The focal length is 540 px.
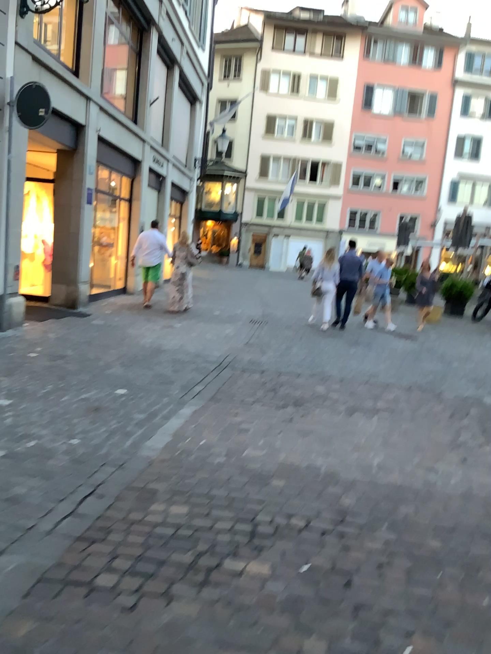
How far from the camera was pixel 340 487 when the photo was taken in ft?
10.6

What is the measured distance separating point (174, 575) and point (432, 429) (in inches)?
123

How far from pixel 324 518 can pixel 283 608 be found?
82 centimetres

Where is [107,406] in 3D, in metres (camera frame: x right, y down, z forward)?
(-1.11, 0.70, 4.41)

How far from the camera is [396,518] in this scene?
290 cm

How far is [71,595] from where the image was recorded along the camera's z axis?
6.68ft

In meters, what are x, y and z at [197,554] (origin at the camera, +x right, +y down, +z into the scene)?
(-0.21, 1.03, 2.38)

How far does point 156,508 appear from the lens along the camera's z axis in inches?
110

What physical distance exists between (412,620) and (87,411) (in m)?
2.89

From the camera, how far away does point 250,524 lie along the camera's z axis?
2.69 metres

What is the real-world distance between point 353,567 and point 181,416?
2.26 m

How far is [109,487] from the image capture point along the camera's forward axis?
2.99 metres

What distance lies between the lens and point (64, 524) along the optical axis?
2574mm

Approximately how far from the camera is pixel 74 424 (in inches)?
153

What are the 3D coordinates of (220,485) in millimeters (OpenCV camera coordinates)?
(-141, 954, 3121)

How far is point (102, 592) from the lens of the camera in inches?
81.1
